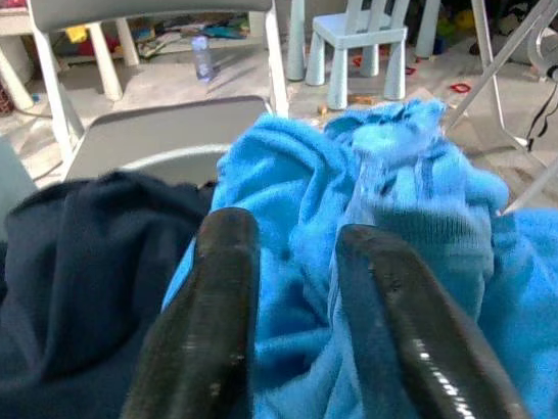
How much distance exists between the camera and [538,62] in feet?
2.97

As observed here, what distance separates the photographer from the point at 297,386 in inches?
4.57

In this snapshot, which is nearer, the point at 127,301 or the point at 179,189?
the point at 127,301

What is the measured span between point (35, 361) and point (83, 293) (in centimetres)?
3.4

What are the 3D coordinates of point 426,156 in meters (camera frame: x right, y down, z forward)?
(0.049, -0.018, 0.138)

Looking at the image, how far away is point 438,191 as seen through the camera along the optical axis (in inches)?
4.76

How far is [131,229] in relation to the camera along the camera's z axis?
0.19m

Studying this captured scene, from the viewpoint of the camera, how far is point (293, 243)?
0.551ft

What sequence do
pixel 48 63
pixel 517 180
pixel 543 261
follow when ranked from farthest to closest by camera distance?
pixel 517 180
pixel 48 63
pixel 543 261

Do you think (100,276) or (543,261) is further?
(100,276)

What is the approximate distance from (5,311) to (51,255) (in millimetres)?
37

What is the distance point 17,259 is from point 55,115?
2.095ft

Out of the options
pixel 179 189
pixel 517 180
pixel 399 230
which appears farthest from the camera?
pixel 517 180

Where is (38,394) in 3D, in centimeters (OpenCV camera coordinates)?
(-10.1, 7.8, 17.1)

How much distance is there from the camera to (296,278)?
153 mm

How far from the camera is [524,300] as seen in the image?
11.8 centimetres

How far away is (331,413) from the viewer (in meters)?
0.11

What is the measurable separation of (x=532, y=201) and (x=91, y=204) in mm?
1181

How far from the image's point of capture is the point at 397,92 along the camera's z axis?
4.942 feet

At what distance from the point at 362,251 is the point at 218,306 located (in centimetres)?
3.1

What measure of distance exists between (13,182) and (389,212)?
0.37m

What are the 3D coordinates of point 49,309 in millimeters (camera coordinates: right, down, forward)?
(-98, 43, 175)
